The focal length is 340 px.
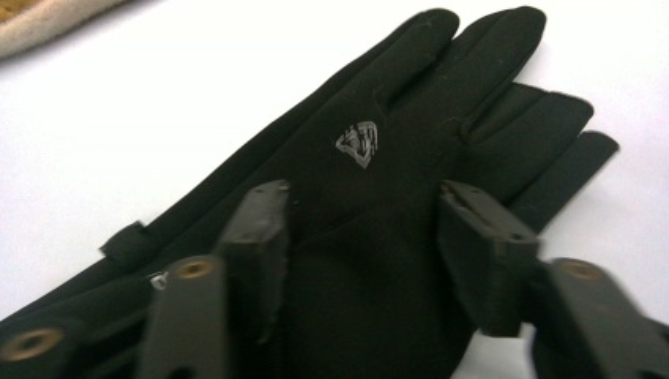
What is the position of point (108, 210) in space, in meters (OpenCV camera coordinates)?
(-0.081, 0.008, 0.122)

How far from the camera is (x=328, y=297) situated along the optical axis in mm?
88

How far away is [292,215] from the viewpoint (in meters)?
0.097

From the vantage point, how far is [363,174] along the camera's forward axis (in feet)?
0.334

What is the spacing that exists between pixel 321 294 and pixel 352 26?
0.424 ft

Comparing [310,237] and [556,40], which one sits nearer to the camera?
[310,237]

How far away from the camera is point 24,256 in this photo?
116 millimetres

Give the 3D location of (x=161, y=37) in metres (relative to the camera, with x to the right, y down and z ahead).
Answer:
(-0.083, -0.073, 0.164)

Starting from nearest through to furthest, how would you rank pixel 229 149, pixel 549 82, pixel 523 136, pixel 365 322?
1. pixel 365 322
2. pixel 523 136
3. pixel 229 149
4. pixel 549 82

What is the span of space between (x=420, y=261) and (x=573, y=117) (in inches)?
2.89

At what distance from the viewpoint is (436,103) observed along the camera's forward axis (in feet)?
0.378

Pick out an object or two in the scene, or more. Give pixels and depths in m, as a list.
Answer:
- beige glove (40, 19): 0.155 m

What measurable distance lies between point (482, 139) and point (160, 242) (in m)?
0.102

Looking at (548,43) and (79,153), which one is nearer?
(79,153)

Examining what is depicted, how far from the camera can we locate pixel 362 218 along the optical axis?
95 millimetres

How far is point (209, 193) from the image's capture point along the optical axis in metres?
0.101

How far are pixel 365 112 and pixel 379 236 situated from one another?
0.133 feet

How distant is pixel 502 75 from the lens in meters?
0.125
